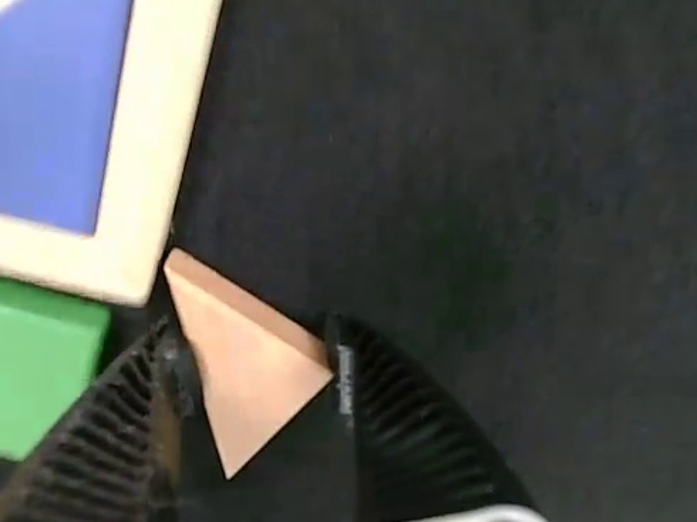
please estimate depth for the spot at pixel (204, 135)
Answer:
10.8 cm
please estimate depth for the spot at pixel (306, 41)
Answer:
10.2 cm
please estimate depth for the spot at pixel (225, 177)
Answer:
11.2 cm
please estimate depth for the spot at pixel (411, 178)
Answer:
11.7 cm
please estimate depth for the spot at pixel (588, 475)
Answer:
16.1 cm
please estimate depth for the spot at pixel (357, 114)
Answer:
10.9 cm
